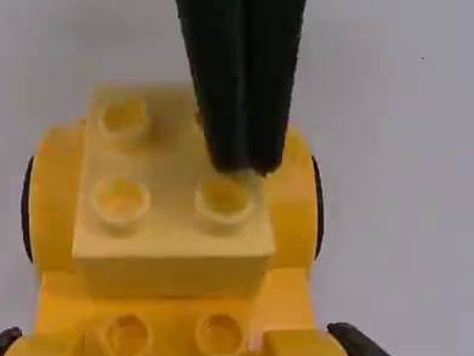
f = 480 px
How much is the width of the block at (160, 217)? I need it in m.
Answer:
About 0.030 m
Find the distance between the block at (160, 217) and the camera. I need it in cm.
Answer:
About 7.7 cm
